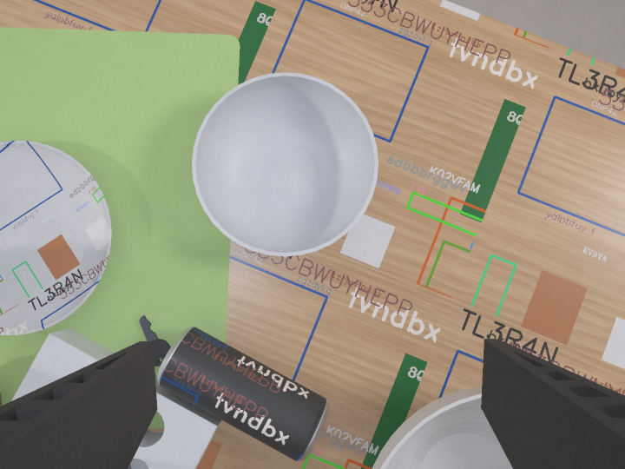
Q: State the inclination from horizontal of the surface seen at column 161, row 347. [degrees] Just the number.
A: 1
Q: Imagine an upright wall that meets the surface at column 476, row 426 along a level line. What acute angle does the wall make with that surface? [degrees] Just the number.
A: 48
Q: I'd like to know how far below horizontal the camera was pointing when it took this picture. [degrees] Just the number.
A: 86
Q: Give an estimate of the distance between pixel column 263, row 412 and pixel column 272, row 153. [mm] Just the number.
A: 219
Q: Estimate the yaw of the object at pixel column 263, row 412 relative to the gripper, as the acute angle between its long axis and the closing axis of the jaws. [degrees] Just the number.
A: 29
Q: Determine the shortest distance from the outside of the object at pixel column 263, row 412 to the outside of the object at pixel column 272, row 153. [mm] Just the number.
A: 80
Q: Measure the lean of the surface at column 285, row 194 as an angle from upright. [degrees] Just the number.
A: 90
